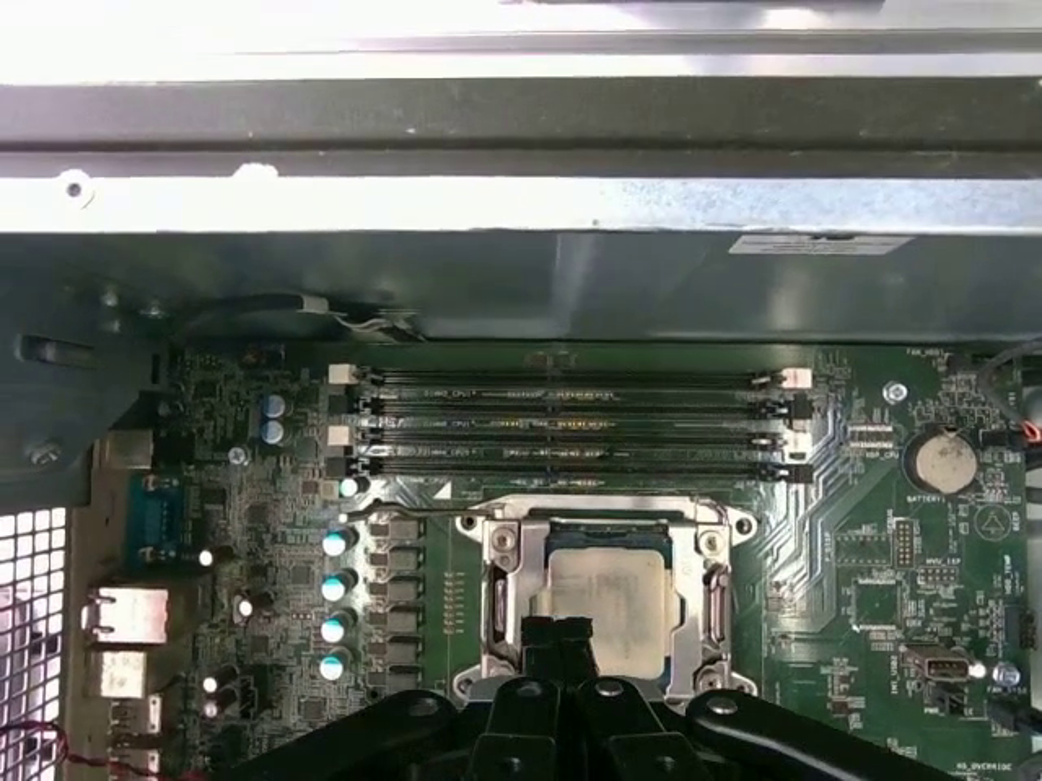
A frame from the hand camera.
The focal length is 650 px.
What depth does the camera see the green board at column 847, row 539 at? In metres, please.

0.219 metres

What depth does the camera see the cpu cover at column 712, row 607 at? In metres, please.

0.213 metres

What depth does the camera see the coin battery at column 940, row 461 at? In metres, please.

0.213 metres

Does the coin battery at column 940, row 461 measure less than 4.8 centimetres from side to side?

Yes

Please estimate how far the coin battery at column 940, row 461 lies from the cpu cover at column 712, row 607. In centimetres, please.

9.0 centimetres

